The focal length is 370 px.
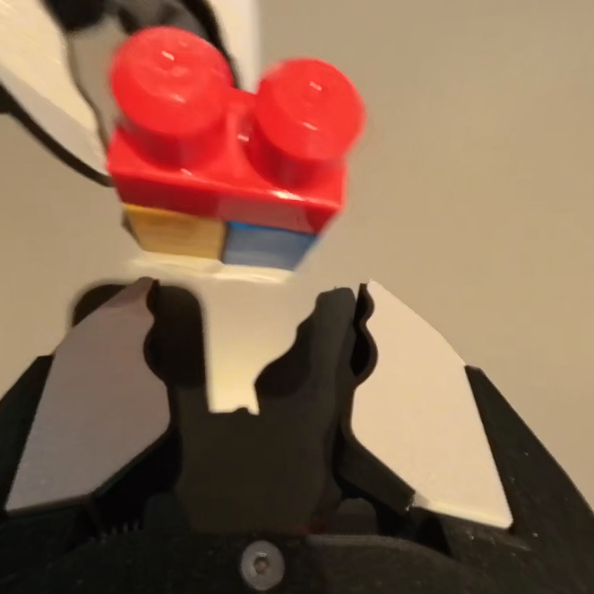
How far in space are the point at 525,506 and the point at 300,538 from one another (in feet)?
0.122

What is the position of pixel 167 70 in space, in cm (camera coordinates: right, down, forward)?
(-2.9, -4.9, 8.0)

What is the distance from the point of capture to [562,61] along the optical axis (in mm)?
228

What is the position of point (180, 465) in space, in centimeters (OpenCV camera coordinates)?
(-2.5, 3.6, 7.6)

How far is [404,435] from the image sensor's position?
72mm

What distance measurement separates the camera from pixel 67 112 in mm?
114

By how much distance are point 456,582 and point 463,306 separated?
5.49 inches

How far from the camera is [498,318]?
0.177 metres

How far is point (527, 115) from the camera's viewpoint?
0.211 metres

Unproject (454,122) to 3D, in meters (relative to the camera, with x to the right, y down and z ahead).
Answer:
(0.076, -0.087, 0.198)

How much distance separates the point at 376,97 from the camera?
0.190 metres

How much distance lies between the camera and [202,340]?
141mm

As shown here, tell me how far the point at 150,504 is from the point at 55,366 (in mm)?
42

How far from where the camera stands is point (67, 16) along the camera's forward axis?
15.8cm

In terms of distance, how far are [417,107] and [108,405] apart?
0.639ft

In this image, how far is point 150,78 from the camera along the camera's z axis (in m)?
0.078
